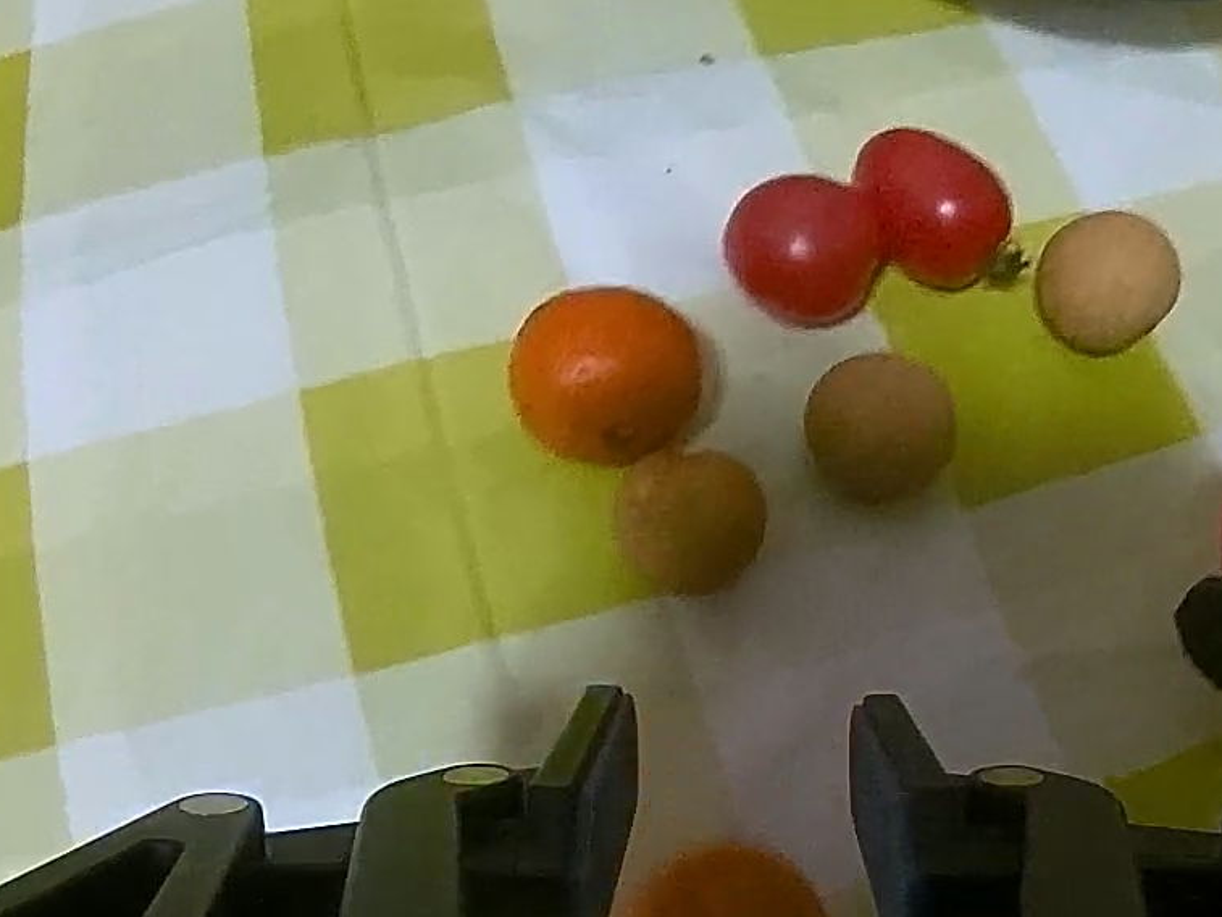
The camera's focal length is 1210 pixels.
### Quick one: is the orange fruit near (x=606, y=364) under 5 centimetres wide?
Yes.

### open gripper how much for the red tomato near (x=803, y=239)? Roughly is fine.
~3 centimetres.

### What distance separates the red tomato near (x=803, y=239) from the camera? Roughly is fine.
~22 centimetres.

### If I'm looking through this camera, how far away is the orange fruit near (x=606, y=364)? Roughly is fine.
~19 centimetres.

